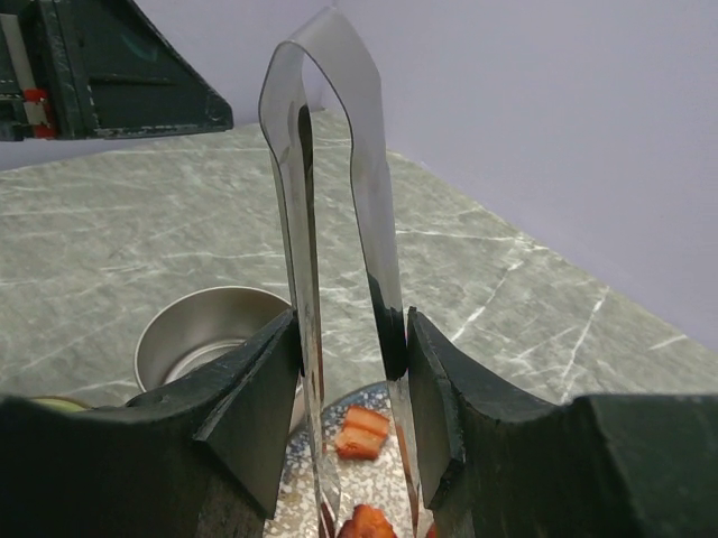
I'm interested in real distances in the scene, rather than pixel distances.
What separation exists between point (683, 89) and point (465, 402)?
1.610 ft

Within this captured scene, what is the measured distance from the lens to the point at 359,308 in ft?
1.41

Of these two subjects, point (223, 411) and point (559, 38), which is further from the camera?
point (559, 38)

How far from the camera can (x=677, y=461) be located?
0.03m

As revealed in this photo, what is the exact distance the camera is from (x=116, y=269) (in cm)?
41.2

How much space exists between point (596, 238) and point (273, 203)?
39.2 cm

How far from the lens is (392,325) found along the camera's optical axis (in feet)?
0.40

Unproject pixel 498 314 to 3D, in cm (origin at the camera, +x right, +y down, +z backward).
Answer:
(13.6, 4.9, -45.5)

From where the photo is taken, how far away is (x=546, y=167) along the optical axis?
0.54 metres

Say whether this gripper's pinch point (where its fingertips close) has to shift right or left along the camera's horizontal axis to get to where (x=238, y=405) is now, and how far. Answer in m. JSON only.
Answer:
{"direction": "left", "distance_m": 0.019}

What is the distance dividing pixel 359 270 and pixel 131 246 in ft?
0.76

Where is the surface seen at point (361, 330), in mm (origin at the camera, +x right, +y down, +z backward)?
(-5, 59, -409)

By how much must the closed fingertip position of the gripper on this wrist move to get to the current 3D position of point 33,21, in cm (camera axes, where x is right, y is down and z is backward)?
(-12.5, -11.4, -2.1)

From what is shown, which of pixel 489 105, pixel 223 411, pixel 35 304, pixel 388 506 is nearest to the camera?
pixel 223 411

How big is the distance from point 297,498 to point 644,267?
17.54 inches

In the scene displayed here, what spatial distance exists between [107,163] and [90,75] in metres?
0.42

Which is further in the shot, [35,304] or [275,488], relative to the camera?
[35,304]

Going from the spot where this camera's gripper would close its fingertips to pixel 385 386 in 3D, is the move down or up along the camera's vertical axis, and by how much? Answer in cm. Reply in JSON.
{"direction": "down", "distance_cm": 7.4}

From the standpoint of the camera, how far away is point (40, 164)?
53.1 centimetres

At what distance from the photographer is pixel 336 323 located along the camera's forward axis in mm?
410

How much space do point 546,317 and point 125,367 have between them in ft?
1.31

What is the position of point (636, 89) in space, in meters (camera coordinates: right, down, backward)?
(0.276, -0.182, -0.447)

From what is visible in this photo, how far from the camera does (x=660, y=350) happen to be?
0.46 meters

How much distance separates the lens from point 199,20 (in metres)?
0.58

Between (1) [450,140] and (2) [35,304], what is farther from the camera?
(1) [450,140]

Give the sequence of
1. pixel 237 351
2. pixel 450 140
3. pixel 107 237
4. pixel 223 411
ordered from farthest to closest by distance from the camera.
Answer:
1. pixel 450 140
2. pixel 107 237
3. pixel 237 351
4. pixel 223 411

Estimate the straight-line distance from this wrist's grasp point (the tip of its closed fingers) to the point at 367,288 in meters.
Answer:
0.30
